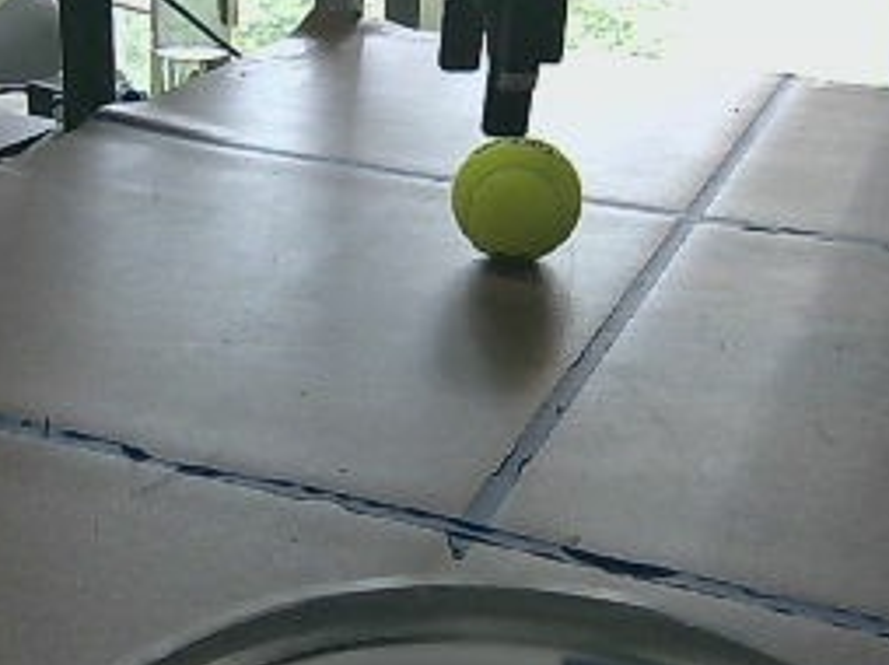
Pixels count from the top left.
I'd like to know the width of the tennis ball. The estimated width of the tennis ball is 6.6 cm.
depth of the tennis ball The estimated depth of the tennis ball from the camera is 81.7 cm.
